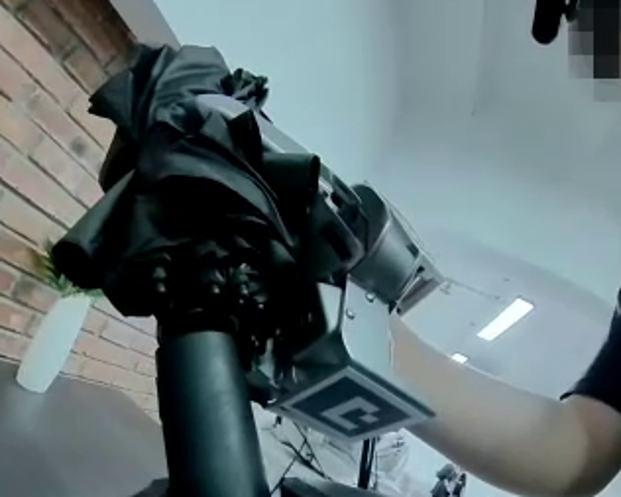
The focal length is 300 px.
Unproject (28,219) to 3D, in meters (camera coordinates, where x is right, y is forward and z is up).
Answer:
(-0.497, 0.401, 0.092)

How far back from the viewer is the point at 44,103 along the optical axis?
39.6cm

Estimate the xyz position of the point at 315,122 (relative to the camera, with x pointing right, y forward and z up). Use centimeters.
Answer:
(2.9, 110.3, 45.1)

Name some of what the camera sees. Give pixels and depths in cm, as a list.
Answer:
- handle (219, 474): 6.8 cm

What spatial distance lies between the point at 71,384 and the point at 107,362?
0.14 meters

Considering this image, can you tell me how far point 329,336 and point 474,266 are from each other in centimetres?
194.6

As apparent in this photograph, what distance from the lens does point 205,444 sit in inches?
2.91

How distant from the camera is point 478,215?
1.73m

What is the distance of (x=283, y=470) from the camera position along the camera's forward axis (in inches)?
36.65

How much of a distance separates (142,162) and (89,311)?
648 mm

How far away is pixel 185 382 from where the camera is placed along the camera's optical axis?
0.07 meters

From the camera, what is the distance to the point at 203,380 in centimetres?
7.6

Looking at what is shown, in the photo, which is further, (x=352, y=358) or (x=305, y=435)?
(x=305, y=435)

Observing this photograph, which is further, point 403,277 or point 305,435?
point 305,435

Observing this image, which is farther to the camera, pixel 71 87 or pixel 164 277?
pixel 71 87

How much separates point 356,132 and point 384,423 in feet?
5.12

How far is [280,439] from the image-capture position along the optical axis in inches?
43.88

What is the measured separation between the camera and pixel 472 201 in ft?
5.85
